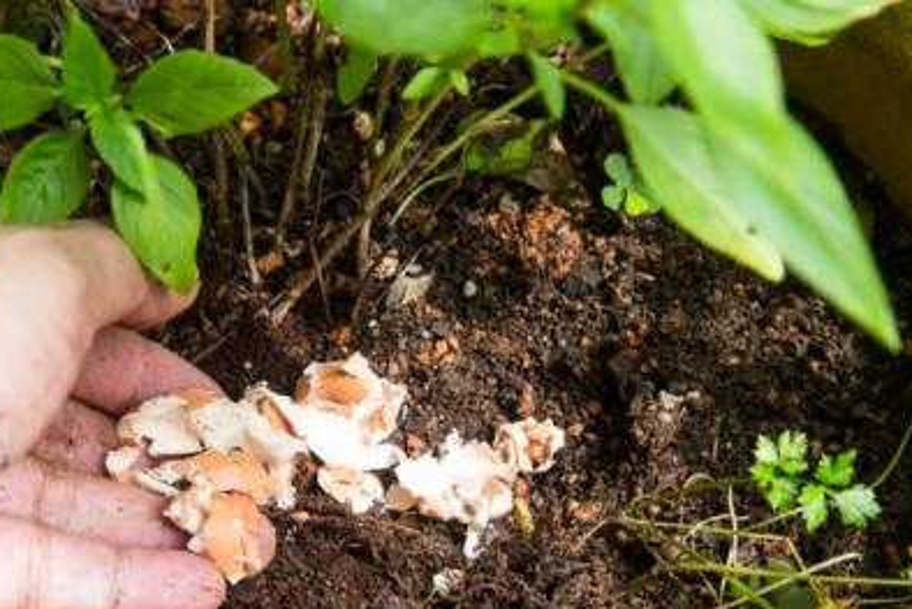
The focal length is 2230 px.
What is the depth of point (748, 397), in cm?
45.5
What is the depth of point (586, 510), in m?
0.45
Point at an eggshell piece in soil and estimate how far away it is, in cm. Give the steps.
Location: (232, 536)
Edges: (223, 492), (237, 582)
Size in pixels = sqrt((237 - 223)^2 + (582 - 492)^2) = 91 px
True size ≈ 1.8 cm
Distance = focal length * true size / size in pixels = 2230 * 1.8 / 91 = 44.1 cm
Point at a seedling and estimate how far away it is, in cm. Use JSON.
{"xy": [63, 147], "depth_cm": 40.4}
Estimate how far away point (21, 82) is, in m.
0.40
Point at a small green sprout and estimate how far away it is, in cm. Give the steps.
Location: (815, 487)
Edges: (753, 452), (876, 515)
Size in pixels = sqrt((876 - 753)^2 + (515 - 452)^2) = 138 px
True size ≈ 2.6 cm
Distance = focal length * true size / size in pixels = 2230 * 2.6 / 138 = 42.0 cm
